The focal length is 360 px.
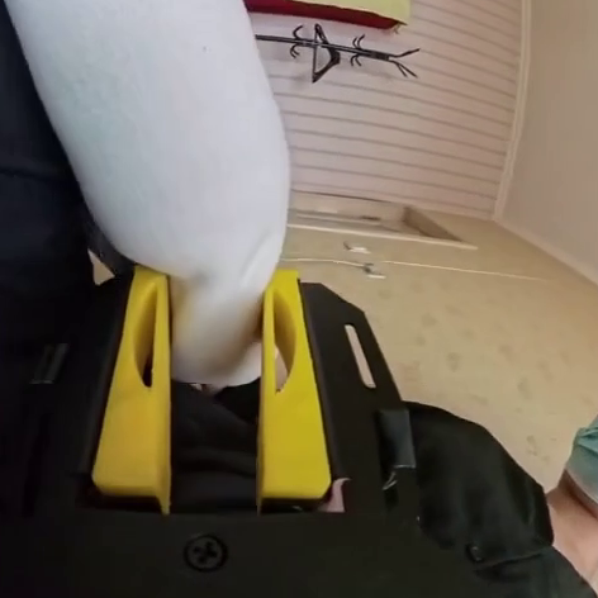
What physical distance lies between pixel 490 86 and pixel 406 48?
0.993 metres

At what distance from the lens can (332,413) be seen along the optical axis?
8.0 centimetres

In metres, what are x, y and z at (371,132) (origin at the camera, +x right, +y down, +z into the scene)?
(0.692, -1.445, 2.964)

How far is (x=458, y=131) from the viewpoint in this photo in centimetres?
307.4

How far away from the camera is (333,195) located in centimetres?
319.9

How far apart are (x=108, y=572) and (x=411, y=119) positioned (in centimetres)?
351.1

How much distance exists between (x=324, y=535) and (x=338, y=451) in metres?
0.022

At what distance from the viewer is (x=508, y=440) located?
2.910 ft

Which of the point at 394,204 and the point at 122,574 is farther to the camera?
the point at 394,204

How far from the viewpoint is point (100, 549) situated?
4.3 cm

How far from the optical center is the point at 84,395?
69 millimetres

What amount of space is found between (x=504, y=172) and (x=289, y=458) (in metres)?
4.184

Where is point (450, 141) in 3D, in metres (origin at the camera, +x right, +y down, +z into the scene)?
(1.503, -1.450, 3.115)

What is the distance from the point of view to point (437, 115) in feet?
9.752

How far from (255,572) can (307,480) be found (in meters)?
0.023

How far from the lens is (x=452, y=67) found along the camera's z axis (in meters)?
2.753

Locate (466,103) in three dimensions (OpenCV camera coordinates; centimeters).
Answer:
(167.7, -178.1, 294.8)

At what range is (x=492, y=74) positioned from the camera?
283.0 cm

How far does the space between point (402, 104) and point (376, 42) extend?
0.586 m
